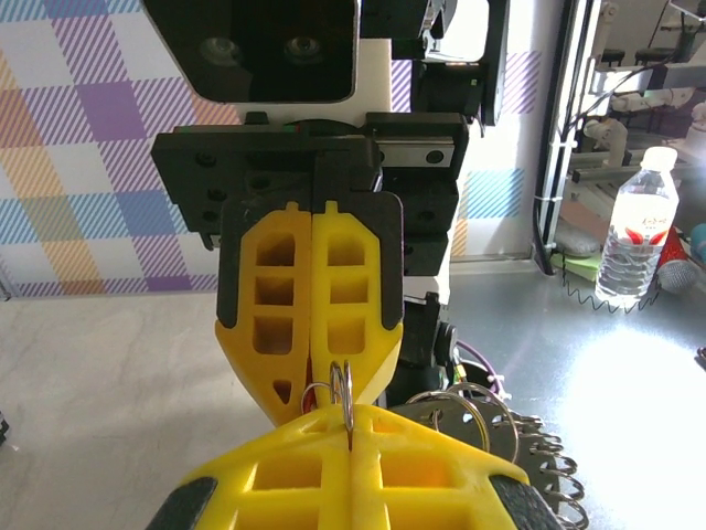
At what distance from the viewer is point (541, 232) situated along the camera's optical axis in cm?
73.0

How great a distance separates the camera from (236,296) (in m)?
0.117

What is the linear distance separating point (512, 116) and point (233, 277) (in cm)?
66.1

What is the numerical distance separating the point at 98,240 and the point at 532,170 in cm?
78.2

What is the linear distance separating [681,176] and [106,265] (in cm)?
128.3

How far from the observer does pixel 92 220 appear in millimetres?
783

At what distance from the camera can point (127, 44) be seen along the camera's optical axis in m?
0.631

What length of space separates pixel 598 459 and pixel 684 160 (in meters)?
0.985

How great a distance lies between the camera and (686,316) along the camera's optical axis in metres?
0.615

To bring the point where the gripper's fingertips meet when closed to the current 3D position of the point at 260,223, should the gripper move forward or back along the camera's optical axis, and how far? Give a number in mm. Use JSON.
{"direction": "forward", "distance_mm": 31}

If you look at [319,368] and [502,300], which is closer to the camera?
[319,368]

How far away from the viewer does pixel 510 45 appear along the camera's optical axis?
615 mm

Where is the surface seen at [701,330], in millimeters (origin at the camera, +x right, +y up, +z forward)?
(485, -88, 587)

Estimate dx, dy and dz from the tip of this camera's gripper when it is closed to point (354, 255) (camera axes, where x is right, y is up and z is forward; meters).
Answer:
(0.001, 0.038, 0.032)

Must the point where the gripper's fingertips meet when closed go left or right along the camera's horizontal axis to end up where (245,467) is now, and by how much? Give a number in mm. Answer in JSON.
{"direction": "left", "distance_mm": 16}

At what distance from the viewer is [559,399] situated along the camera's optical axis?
1.668 feet

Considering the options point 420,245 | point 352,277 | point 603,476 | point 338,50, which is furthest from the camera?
point 603,476

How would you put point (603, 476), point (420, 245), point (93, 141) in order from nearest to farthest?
point (420, 245), point (603, 476), point (93, 141)

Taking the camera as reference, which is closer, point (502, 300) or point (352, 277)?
point (352, 277)

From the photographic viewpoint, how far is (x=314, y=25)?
0.092 m

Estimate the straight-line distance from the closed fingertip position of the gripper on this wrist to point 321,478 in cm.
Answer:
2.9

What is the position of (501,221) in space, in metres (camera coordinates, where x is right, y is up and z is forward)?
(0.272, 0.079, 0.760)

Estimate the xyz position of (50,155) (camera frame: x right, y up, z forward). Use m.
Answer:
(-0.499, 0.187, 0.721)

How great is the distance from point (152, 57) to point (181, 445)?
0.545 m

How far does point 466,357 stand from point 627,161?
845 mm

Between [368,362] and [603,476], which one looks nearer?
[368,362]

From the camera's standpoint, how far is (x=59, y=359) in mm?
630
